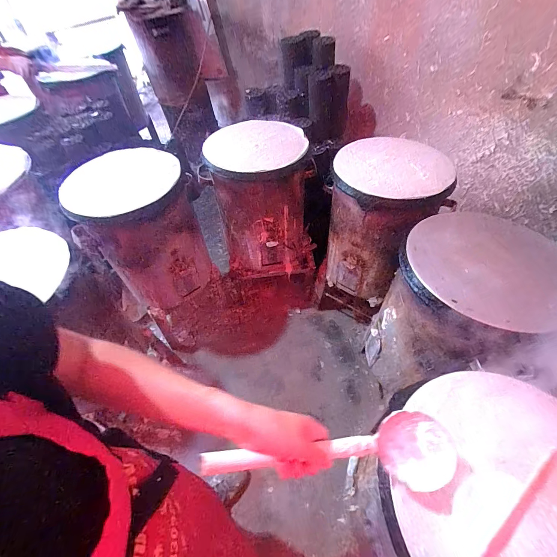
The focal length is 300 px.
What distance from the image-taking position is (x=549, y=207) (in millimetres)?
1192

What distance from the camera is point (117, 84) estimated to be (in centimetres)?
153.5

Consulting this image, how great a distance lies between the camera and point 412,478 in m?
0.395

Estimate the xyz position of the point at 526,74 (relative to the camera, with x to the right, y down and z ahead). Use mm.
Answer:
(881, -725, 1051)

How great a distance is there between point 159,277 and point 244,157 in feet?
1.763

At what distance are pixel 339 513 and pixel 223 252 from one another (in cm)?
133.9

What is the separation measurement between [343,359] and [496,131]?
3.739ft

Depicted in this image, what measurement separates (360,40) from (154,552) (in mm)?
1899

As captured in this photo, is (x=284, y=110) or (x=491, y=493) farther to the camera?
(x=284, y=110)

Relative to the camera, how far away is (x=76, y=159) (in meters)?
1.434

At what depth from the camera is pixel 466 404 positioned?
0.505 metres

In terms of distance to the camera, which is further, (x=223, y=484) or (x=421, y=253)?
(x=223, y=484)

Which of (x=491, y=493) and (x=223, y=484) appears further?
(x=223, y=484)

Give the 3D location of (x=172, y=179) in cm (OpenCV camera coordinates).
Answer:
(-37.3, -34.9, 104.3)

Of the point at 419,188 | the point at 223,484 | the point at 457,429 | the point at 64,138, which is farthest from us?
the point at 64,138

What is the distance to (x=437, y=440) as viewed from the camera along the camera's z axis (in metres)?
0.401

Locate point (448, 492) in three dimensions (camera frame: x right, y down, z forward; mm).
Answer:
(245, 308, 427)

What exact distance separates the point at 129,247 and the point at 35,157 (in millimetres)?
898

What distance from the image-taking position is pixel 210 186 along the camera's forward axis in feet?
3.742

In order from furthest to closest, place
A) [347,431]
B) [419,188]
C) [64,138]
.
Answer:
[64,138] > [347,431] > [419,188]

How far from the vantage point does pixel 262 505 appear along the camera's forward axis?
1.082 m

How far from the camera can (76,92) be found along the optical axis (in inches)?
60.40

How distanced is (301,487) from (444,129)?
1597mm
